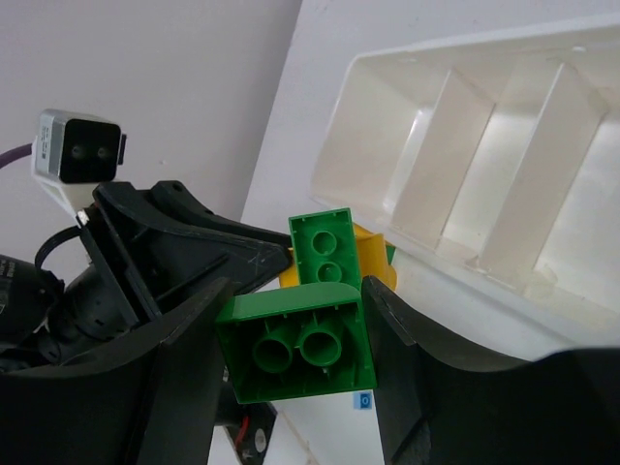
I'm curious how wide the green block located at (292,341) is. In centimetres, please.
4.5 cm.
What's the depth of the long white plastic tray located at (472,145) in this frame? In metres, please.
0.319 m.
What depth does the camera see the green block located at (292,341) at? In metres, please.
0.118 m.
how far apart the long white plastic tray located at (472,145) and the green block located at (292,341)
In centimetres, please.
26.8 cm.
